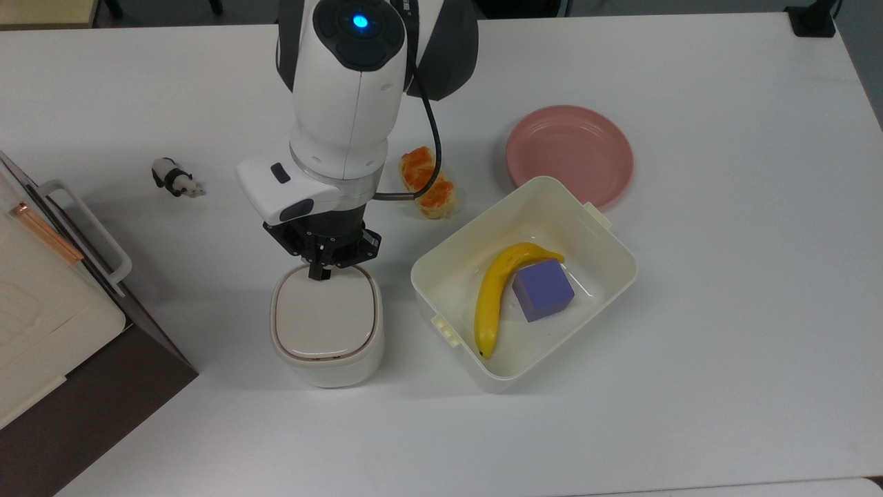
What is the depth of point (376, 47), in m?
0.45
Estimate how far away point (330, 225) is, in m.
0.60
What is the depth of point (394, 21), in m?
0.46
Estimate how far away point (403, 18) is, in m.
0.53
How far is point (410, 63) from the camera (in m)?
0.54
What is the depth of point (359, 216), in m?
0.61
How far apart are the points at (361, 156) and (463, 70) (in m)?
0.13
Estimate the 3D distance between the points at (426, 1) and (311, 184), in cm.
18.8
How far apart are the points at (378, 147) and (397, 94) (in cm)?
5.9
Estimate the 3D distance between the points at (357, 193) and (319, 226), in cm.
6.8
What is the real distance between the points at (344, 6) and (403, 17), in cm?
8.5
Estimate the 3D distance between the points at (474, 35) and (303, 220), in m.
0.24
